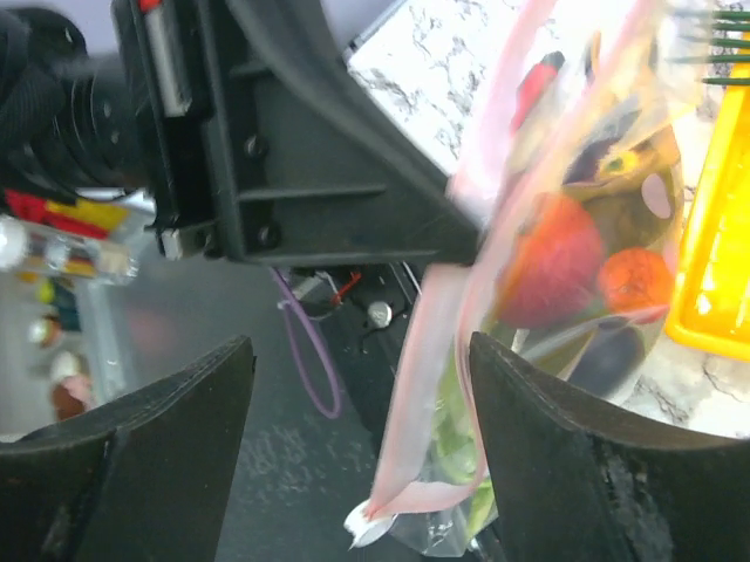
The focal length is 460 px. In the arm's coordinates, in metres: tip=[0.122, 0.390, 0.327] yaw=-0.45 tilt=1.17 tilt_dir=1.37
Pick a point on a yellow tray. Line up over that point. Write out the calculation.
Yellow tray: pixel (709, 315)
Spot straight below the gripper: (549, 371)
Offset right in the image ≈ 0.126 m
Offset up in the image ≈ 0.039 m
Image right, in the arm's axes = (cos(yaw), sin(yaw)) = (cos(-0.45), sin(-0.45)) = (0.900, -0.435)
Image up, in the arm's axes = (-sin(yaw), cos(yaw)) = (0.435, 0.900)
Move = offset right * image right + offset up * image up = 0.126 * (0.900, -0.435) + 0.039 * (0.435, 0.900) = (0.130, -0.020) m
Target = tip + move = (0.122, 0.390) + (0.130, -0.020) = (0.252, 0.370) m
Distance to move = sqrt(0.130^2 + (-0.020)^2) = 0.132 m
Lined up to begin with (within 0.02 m)? 0.132 >= 0.02, so no
